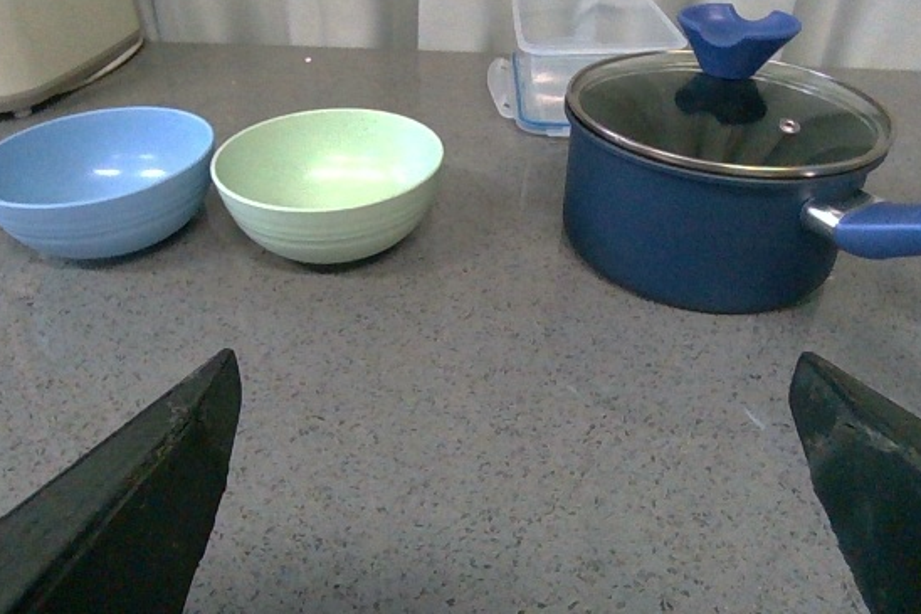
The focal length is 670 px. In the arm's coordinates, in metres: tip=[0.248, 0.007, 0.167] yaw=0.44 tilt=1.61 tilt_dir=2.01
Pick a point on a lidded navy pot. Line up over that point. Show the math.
Lidded navy pot: pixel (716, 202)
Where the gripper would land: below the image
Gap right in the image ≈ 0.113 m
Gap up in the image ≈ 0.198 m
Image right, in the arm's axes = (cos(yaw), sin(yaw)) = (cos(0.44), sin(0.44)) = (0.905, 0.426)
Image up, in the arm's axes = (-sin(yaw), cos(yaw)) = (-0.426, 0.905)
Move = gap right × image right + gap up × image up = 0.113 × (0.905, 0.426) + 0.198 × (-0.426, 0.905) = (0.018, 0.227) m
Target = tip + move = (0.248, 0.007) + (0.018, 0.227) = (0.266, 0.234) m
Length of the move = √(0.018² + 0.227²) = 0.228 m
Lined up to begin with (within 0.02 m)? 0.228 ≥ 0.02, so no
